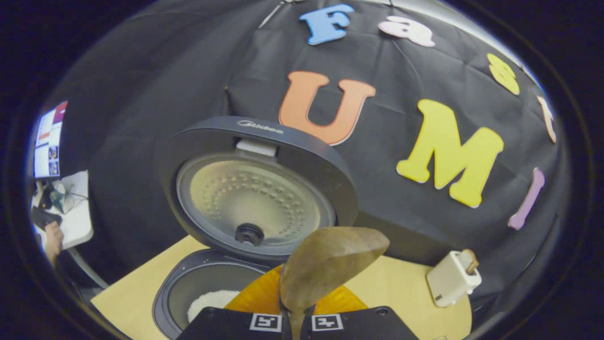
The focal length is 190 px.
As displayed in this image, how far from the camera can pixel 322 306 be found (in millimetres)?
73

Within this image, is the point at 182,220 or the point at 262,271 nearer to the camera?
the point at 182,220

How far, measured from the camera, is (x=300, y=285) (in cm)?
6.9

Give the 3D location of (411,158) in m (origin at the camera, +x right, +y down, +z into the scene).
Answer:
(0.364, -0.051, 0.533)

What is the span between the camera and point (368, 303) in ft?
1.193

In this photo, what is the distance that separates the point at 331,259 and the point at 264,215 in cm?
16.4

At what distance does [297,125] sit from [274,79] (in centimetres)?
25.6

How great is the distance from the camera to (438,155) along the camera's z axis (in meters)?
0.487

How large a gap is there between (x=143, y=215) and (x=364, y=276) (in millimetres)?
980

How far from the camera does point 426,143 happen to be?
0.505 m

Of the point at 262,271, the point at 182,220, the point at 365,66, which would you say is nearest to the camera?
the point at 182,220

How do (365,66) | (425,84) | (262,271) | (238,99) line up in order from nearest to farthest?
(262,271) < (425,84) < (365,66) < (238,99)

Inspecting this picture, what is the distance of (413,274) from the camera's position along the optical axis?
0.515m

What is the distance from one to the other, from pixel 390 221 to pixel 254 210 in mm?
533

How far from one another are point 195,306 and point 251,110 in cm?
74.6

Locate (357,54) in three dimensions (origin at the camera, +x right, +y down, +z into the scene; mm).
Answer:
(221, -532, 566)

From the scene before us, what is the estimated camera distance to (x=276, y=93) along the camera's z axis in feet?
2.176

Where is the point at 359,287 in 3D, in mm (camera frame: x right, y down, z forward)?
(182, 398, 431)

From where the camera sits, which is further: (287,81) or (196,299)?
(287,81)

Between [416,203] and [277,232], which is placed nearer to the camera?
[277,232]

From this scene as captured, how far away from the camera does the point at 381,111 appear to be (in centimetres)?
56.3

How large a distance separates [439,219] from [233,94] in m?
1.006

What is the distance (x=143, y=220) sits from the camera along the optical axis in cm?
59.9
